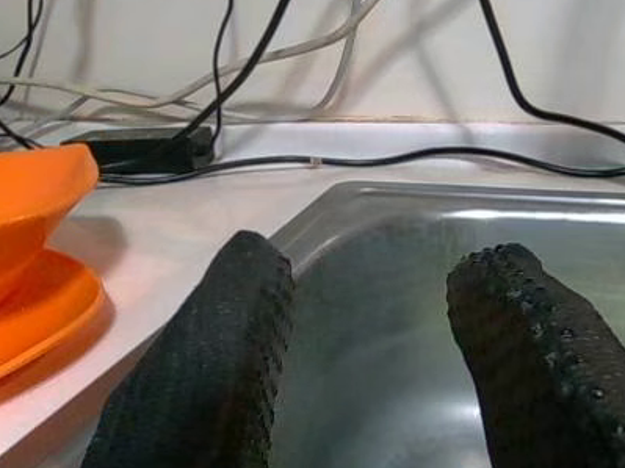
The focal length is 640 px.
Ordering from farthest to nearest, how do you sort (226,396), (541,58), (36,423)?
(541,58) → (36,423) → (226,396)

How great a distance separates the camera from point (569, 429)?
6.5cm

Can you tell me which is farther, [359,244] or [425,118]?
[425,118]

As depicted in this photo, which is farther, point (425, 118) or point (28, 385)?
point (425, 118)

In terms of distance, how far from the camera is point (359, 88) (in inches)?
22.01

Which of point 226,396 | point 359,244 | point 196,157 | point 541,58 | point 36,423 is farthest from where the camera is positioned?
point 196,157

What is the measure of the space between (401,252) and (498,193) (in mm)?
88

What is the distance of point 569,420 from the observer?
0.065m

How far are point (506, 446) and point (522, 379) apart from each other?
0.010 m

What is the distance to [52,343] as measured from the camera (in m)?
0.255

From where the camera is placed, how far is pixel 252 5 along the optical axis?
0.556 m

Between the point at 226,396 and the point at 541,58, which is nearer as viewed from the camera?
the point at 226,396

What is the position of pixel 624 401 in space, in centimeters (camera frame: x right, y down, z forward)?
(3.2, 1.7, 6.3)

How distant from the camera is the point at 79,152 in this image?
14.83 inches

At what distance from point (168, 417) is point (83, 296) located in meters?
0.258

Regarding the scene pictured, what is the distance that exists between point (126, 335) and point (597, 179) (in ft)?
1.217

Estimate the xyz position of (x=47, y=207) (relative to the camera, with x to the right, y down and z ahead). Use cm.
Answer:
(-11.7, -1.2, 28.3)

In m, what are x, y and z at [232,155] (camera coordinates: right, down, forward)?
(-0.075, -0.075, 0.600)

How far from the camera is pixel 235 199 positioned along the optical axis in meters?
0.495

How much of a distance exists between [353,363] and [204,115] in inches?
9.90

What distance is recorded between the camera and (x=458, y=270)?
0.106 meters

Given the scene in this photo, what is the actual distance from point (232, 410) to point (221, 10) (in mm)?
556

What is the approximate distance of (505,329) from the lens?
8.3cm
